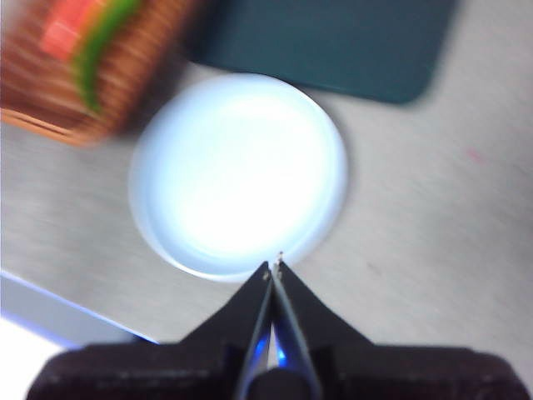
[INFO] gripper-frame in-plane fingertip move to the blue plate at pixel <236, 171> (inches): 1.4 to the left and 1.5 down
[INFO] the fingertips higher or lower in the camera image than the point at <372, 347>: higher
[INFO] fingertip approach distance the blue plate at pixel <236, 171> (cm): 25.5
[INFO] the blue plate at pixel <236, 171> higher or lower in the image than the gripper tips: higher
